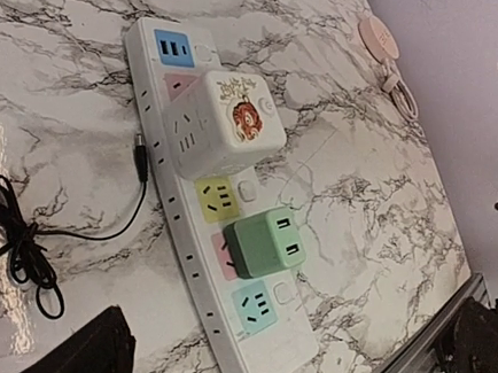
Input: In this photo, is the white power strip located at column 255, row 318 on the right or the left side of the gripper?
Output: left
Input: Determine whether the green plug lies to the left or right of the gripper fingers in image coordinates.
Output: left
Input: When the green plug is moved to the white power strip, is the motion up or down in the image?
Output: down
